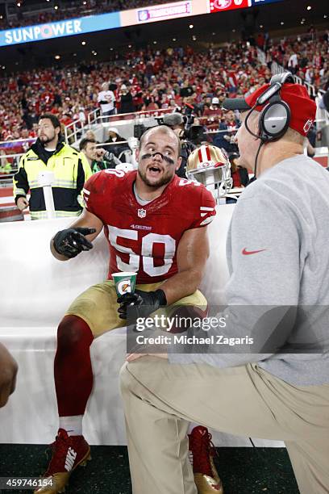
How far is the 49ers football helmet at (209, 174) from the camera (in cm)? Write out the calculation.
Edges: (189, 154), (231, 186)
Physical span: about 27.7 cm
Span in the image = sqrt((231 - 189)^2 + (186 - 154)^2) = 53 px
Focal length: about 480 px
Depth = focal length * physical span / span in the image = 480 * 27.7 / 53 = 250.9 cm
